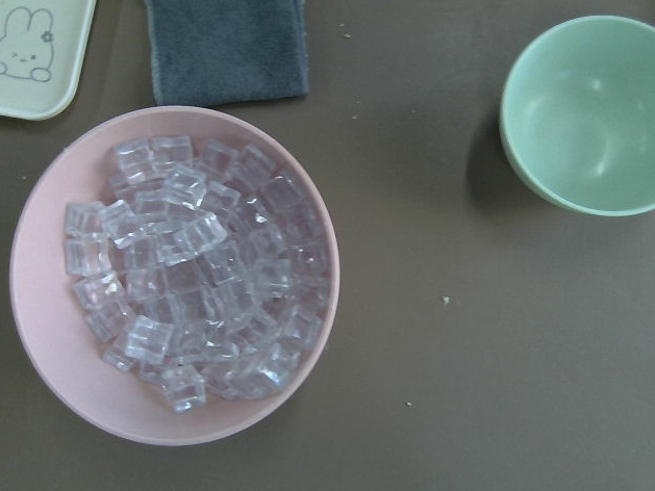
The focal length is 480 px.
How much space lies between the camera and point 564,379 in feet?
1.118

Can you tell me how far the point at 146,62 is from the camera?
375 mm

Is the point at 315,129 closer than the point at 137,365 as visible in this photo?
No

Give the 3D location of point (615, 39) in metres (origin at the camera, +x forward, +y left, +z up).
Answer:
(0.322, -0.194, 0.139)

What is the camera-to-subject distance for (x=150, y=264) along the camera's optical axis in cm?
30.9

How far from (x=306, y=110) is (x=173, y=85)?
0.104 metres

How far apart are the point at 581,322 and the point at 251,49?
1.034 feet

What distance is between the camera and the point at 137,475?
1.137 feet

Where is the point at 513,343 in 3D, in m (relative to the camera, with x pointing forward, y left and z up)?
(0.345, -0.133, -0.070)

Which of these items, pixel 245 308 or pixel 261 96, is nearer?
pixel 245 308

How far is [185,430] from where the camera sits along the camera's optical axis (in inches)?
10.89

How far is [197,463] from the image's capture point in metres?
0.346

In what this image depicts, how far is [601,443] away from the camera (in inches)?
13.21

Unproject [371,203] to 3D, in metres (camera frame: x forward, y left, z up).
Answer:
(0.359, -0.033, 0.031)

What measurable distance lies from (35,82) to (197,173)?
184 mm

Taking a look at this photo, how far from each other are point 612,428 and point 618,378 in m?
0.035

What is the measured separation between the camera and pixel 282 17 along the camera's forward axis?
36.6 cm

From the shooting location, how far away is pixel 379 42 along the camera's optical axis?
0.369m

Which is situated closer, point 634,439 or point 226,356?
point 226,356

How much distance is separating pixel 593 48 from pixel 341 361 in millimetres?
281

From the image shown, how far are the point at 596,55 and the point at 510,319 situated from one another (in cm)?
19.4
